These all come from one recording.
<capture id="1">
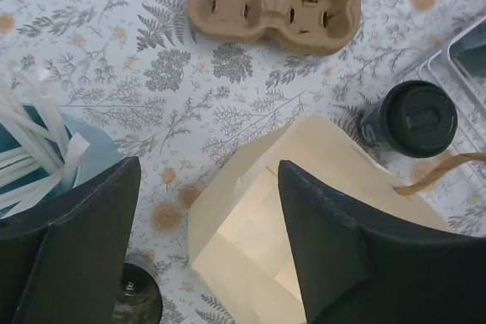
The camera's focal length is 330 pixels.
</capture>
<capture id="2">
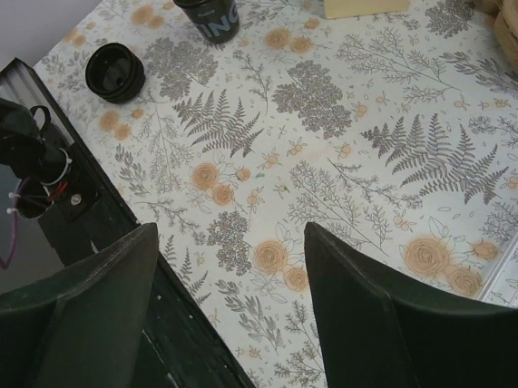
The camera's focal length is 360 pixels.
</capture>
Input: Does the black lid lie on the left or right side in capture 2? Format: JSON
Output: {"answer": "left"}
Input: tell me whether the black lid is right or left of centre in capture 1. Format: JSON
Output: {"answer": "right"}
